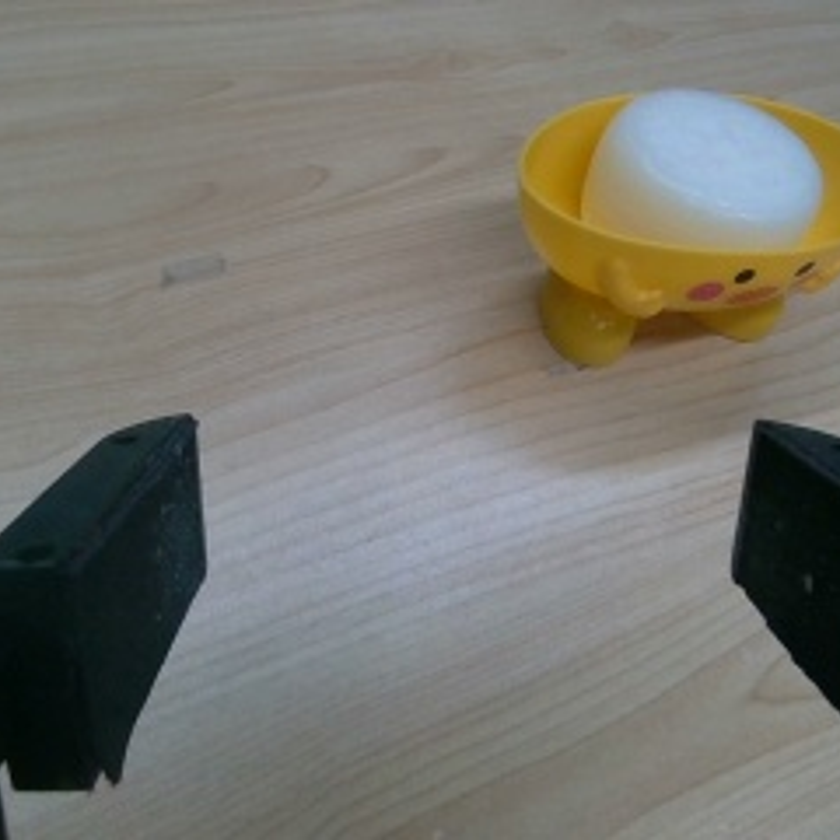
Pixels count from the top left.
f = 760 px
Any idea how wide the white ball at (701, 180) is, in millimeters?

64

